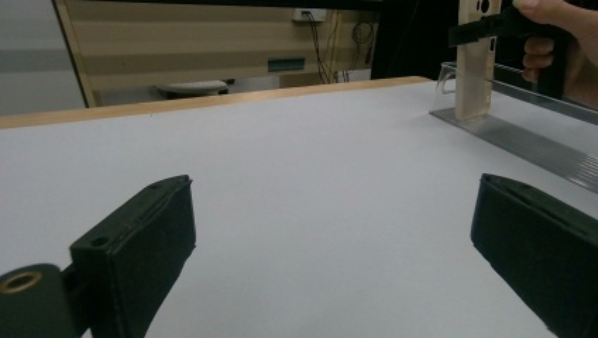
Give an estimate of the distance between the spot at (440, 149) and the spot at (23, 159). (Unit: centimeters) Leave out the unit. 42
Find the distance between the spot at (151, 58) and the camera. (Unit: centimeters) Leave out the unit. 127
please estimate depth for the spot at (47, 83)
(Unit: centimeters) Leave out the unit. 112
Tell me how far into the scene the spot at (440, 149) sits, measured from the camera. (Unit: centimeters) Leave out the unit. 36
The spot at (539, 241) — depth, in centimeters? Leave out the unit. 7
Judging by depth only, is the spot at (357, 106) nearer to the viewer than the spot at (213, 186)? No
Give the 3D distance separating the spot at (151, 58) and the spot at (539, 241). (Unit: centimeters) Leave out the unit. 146
Depth reading at the spot at (23, 159), in centimeters? Leave out the unit. 28
